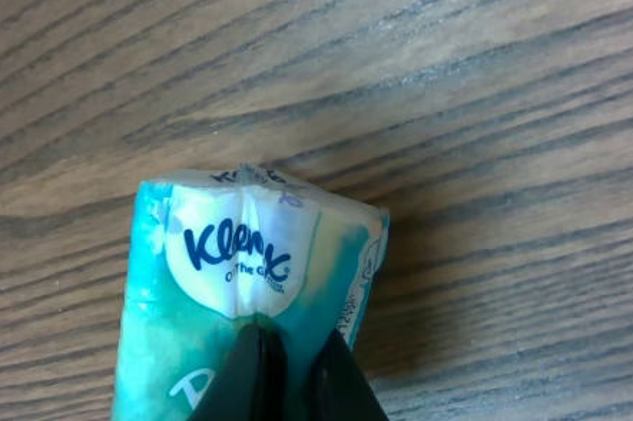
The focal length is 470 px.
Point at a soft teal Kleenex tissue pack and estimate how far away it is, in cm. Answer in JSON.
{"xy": [257, 251], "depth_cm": 8.2}
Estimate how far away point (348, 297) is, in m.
0.087
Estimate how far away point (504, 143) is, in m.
0.099
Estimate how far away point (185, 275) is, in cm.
8.8
